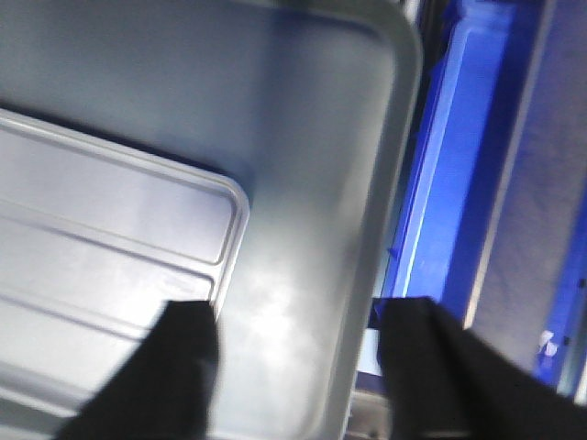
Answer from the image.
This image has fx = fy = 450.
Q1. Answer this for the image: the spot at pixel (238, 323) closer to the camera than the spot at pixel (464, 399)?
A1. no

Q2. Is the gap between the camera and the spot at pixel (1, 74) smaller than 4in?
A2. no

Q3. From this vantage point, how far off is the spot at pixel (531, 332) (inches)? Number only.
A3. 8.6

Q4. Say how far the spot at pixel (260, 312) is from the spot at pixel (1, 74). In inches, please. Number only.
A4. 7.3

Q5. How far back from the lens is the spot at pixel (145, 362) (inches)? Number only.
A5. 3.3

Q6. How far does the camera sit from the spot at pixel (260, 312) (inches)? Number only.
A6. 9.5

